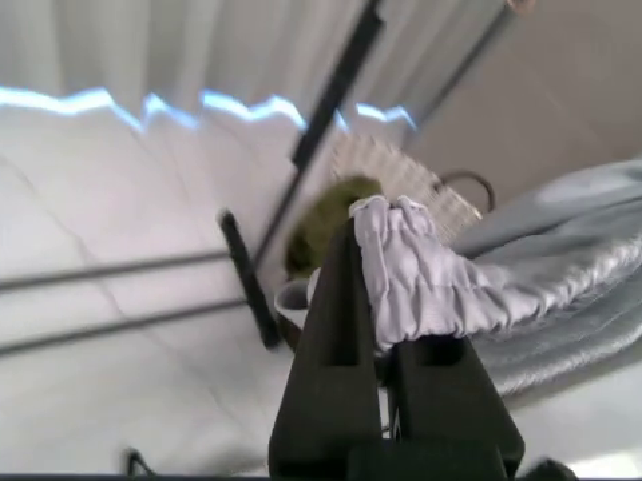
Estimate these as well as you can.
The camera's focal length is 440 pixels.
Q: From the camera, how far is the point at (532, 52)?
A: 1.38 meters
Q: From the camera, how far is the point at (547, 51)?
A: 1.34 meters
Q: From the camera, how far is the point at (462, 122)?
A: 1.60 meters
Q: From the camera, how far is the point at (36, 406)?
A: 0.84 meters
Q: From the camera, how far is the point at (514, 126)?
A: 1.45 meters
